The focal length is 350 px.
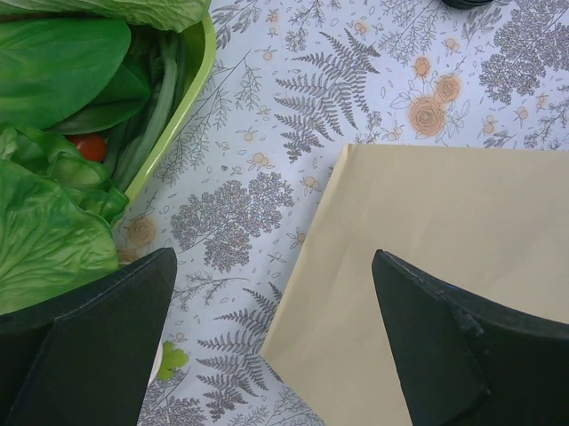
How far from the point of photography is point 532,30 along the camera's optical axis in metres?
0.405

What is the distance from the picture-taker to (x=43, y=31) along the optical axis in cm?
23.1

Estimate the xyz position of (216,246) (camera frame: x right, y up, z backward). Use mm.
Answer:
(-63, -31, -363)

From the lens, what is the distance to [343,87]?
1.238 feet

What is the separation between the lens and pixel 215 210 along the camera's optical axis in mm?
363

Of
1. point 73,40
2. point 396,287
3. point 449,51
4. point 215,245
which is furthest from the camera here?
point 449,51

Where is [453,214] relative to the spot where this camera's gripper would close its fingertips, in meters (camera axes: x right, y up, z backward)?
(0.102, 0.019, -0.048)

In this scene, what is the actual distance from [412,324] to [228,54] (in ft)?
1.108

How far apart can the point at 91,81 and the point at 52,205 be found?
3.45 inches

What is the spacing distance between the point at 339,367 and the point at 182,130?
266 millimetres

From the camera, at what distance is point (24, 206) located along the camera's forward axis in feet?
0.649

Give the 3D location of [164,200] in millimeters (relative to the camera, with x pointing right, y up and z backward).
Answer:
(-115, 16, -356)

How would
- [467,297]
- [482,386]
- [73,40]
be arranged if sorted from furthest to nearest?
[73,40], [467,297], [482,386]

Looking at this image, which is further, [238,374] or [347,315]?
[238,374]

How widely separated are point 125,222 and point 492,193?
12.47 inches

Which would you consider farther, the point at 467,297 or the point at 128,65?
the point at 128,65

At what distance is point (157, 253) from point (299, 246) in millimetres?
250

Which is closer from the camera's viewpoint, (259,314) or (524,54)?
(259,314)

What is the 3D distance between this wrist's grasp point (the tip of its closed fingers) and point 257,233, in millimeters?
220

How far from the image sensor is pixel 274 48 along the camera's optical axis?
36.7 centimetres

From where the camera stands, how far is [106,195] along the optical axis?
0.238 m

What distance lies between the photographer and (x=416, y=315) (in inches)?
4.09

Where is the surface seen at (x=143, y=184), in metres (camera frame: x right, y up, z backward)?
(-0.107, 0.026, -0.277)

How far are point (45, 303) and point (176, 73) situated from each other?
24.3cm

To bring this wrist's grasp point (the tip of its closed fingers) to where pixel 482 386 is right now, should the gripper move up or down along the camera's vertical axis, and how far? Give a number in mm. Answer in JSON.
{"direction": "down", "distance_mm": 17}

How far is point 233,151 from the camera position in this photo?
364 mm

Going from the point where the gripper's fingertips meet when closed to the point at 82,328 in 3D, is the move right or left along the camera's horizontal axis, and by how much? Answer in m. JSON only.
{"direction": "left", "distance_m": 0.043}
